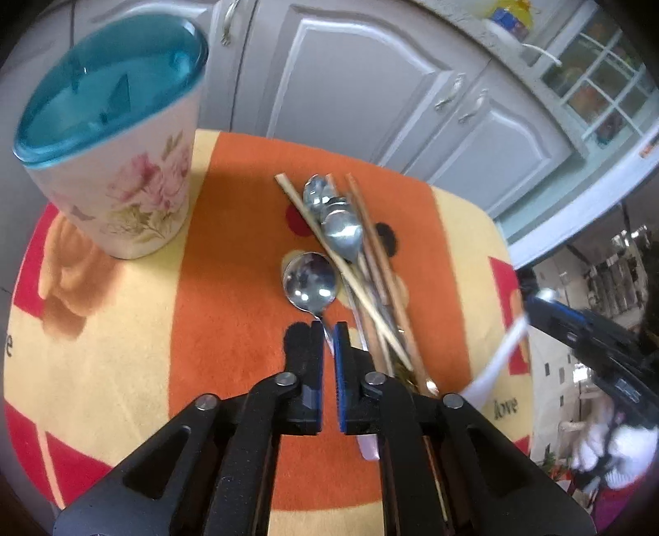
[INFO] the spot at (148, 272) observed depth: 15.0 centimetres
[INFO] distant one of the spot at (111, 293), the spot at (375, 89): The spot at (375, 89)
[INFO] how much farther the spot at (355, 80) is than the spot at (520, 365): 15.4 centimetres
